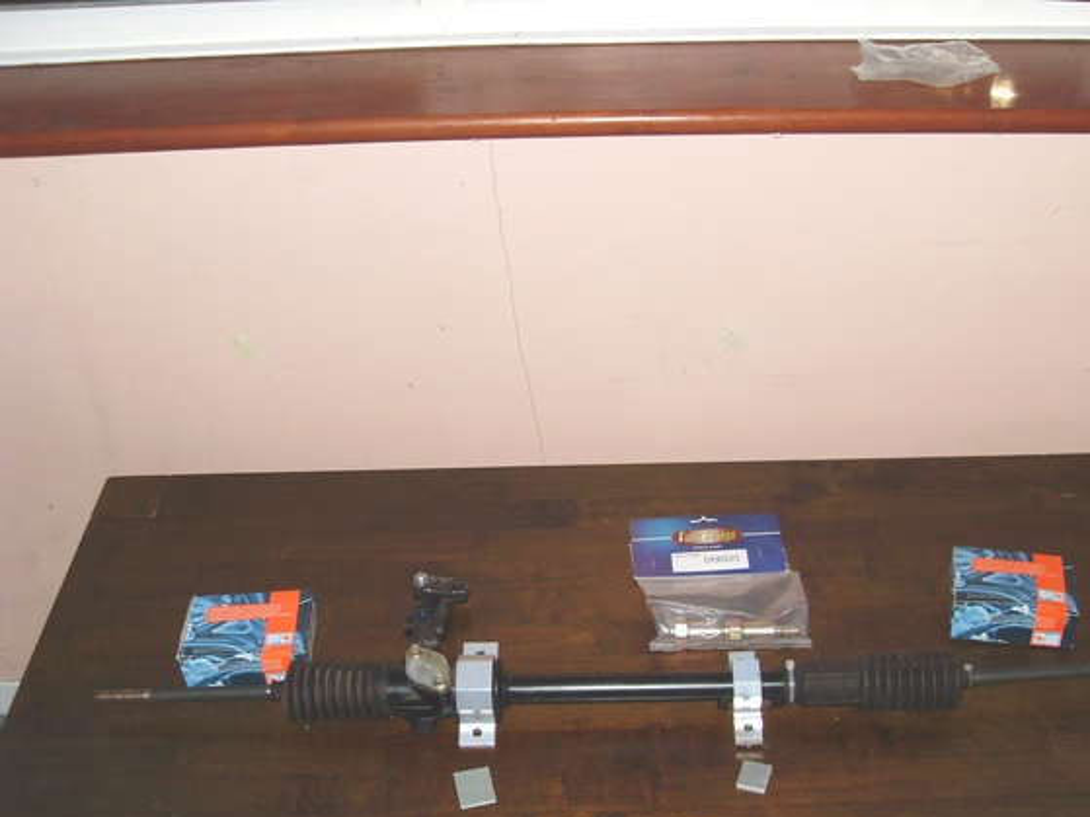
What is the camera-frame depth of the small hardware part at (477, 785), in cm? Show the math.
Edge pixels: (470, 768), (478, 808)
Real size parallel to the image plane ≈ 3.7 cm
Size in pixels = sqrt((478 - 470)^2 + (808 - 768)^2) = 41 px
Focal length ≈ 1260 px
Distance = focal length * real size / size in pixels = 1260 * 3.7 / 41 = 113.7 cm
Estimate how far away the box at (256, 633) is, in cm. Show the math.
Edge pixels: (178, 643), (317, 634)
Real size parallel to the image plane ≈ 14.0 cm
Size in pixels = sqrt((317 - 178)^2 + (643 - 634)^2) = 139 px
Distance = focal length * real size / size in pixels = 1260 * 14.0 / 139 = 126.9 cm
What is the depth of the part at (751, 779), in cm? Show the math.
Edge pixels: (758, 760), (749, 793)
Real size parallel to the image plane ≈ 3.2 cm
Size in pixels = sqrt((758 - 749)^2 + (793 - 760)^2) = 34 px
Distance = focal length * real size / size in pixels = 1260 * 3.2 / 34 = 118.6 cm
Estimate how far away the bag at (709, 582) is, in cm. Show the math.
Edge pixels: (635, 581), (802, 581)
Real size parallel to the image plane ≈ 17.9 cm
Size in pixels = 802 - 635 = 167 px
Distance = focal length * real size / size in pixels = 1260 * 17.9 / 167 = 135.1 cm
